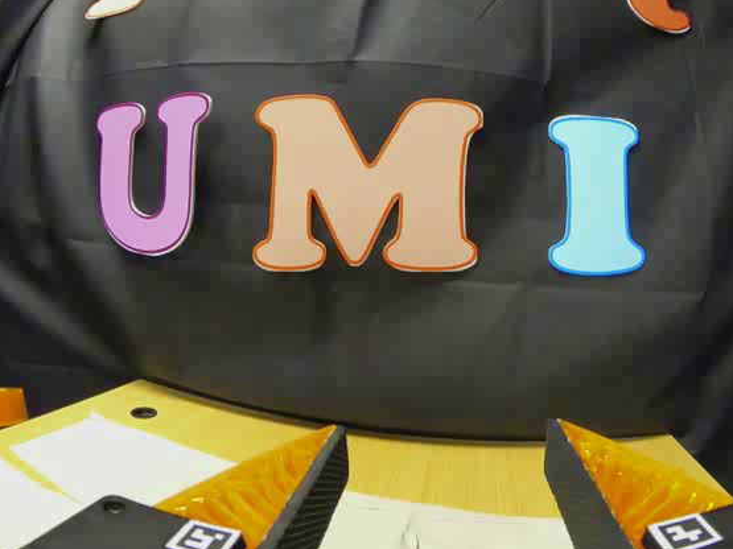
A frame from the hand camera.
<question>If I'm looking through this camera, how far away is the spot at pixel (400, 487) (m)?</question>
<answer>That's 0.491 meters.</answer>
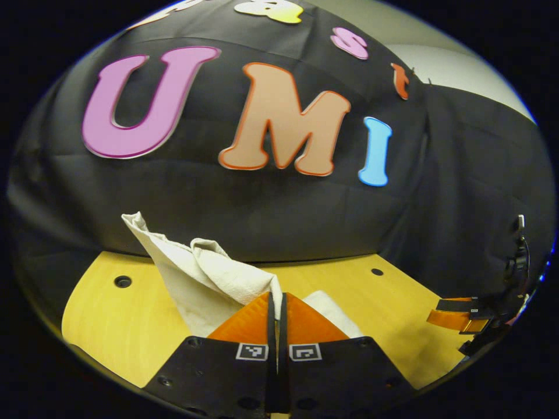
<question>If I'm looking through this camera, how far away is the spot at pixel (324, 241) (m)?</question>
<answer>That's 0.527 meters.</answer>
